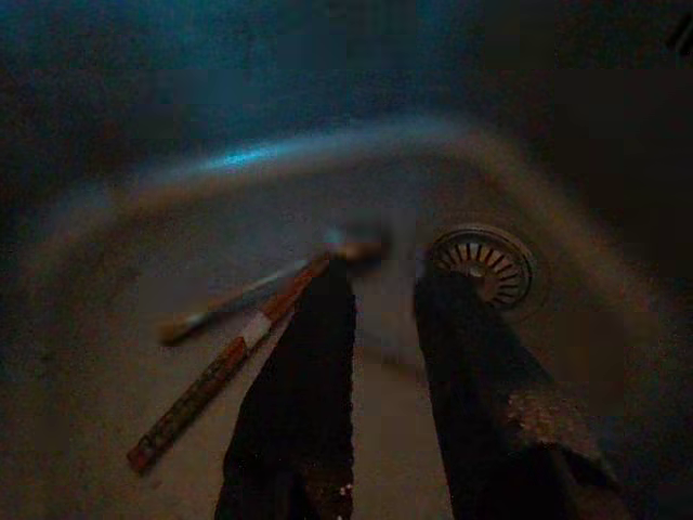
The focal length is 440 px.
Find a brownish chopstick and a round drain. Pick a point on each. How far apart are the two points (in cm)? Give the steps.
Brownish chopstick: at (200, 391), depth ≈ 28.3 cm
Round drain: at (483, 265), depth ≈ 35.2 cm
Gap in the image plane ≈ 21.8 cm
Depth gap = 35.2 − 28.3 = 6.9 cm
Straight-line distance = √(gap in the image plane² + depth gap²) = √(21.8² + 6.9²) = 22.9 cm
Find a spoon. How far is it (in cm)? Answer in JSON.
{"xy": [233, 302], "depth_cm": 32.2}
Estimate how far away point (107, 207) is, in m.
0.347
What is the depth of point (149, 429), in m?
0.271
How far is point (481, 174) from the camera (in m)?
0.397
